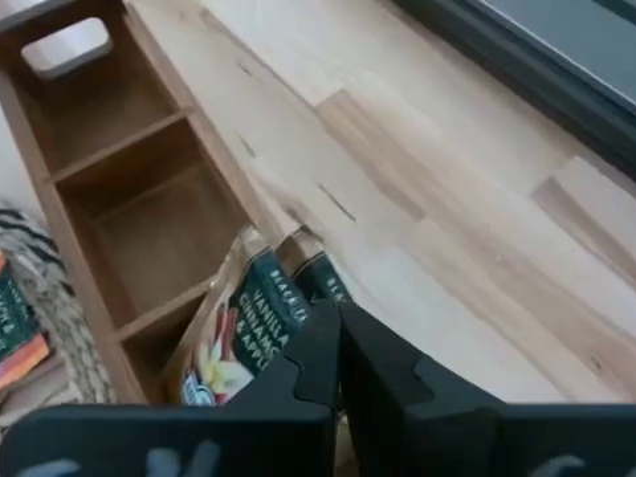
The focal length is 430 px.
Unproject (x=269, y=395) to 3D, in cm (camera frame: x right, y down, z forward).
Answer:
(-0.7, 2.2, 6.0)

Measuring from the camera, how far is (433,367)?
0.071 m

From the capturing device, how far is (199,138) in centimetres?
18.5

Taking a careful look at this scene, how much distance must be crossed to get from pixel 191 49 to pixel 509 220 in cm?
21.6

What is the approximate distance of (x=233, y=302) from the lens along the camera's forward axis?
0.141m

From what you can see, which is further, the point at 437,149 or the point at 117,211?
the point at 437,149

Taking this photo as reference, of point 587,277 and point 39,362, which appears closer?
point 39,362

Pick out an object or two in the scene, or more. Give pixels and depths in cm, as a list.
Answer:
- pale beige-green tea sachet [248,318]: 13.5 cm
- brown wooden three-slot tray [110,159]: 18.3 cm

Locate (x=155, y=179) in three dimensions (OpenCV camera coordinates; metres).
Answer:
(-0.081, -0.029, 0.211)

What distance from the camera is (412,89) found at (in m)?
0.258

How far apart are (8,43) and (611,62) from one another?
327 millimetres

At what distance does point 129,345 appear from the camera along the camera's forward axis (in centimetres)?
15.0

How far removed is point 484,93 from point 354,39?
8.7cm

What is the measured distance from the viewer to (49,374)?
0.598 ft

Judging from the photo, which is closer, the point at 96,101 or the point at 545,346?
the point at 545,346

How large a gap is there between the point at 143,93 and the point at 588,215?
24.7 centimetres

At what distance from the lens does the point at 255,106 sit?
25.3 cm

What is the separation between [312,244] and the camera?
0.488ft
